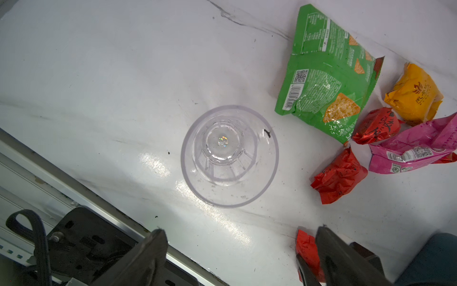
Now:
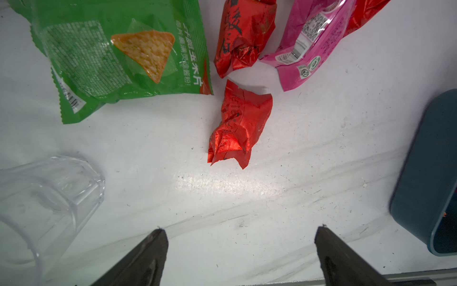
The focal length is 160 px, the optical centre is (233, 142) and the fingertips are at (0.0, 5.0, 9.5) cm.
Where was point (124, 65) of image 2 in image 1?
[324, 105]
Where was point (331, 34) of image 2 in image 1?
[427, 161]
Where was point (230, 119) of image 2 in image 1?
[349, 168]
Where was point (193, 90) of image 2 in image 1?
[339, 139]
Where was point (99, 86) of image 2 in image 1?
[305, 105]
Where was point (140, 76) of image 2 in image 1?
[320, 113]
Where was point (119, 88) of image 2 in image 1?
[307, 111]
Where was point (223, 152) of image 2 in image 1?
[324, 185]
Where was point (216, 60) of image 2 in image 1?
[362, 133]
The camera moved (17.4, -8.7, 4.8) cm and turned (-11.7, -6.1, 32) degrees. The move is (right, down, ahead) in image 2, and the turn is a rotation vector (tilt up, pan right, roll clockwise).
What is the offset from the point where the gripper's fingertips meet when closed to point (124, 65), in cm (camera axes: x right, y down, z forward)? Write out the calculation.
Same point in image 1: (324, 105)
Lens distortion: small
Without the rotation = (324, 105) rotated by (11.7, 6.1, -32) degrees = (309, 9)
Shift in x = 309 - 124 = 185 px
Pixels from centre = 309 - 233 = 76 px
Depth = (focal length * move right - pixels from centre * move ahead) / shift = (160 * 17.4 - 76 * 4.8) / 185 = (2784 - 364.8) / 185 = 2419.2 / 185 = 13.1 cm
Right of the camera: about -8.9 cm
Down from the camera: about -5.9 cm
Offset = (right, down, depth) - fingertips = (-8.9, -5.9, 13.1) - (0.0, 5.0, 9.5) = (-8.9, -10.9, 3.6) cm
Between the fingers? no
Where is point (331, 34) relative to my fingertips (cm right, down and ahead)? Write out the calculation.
Same point in image 1: (427, 161)
Lens distortion: small
Without the rotation = (427, 161) rotated by (11.7, 6.1, -32) degrees = (458, -6)
Shift in x = 458 - 331 = 127 px
Pixels from centre = 458 - 233 = 225 px
Depth = (focal length * move right - pixels from centre * move ahead) / shift = (160 * 17.4 - 225 * 4.8) / 127 = (2784 - 1080) / 127 = 1704 / 127 = 13.4 cm
Right of the camera: about 8.2 cm
Down from the camera: about -8.5 cm
Offset = (right, down, depth) - fingertips = (8.2, -8.5, 13.4) - (0.0, 5.0, 9.5) = (8.2, -13.5, 3.9) cm
Between the fingers? no
